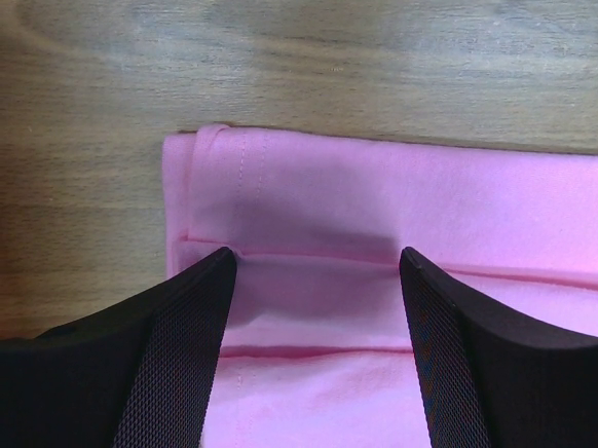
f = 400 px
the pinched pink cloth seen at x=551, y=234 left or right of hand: right
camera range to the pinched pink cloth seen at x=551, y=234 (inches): 6.3
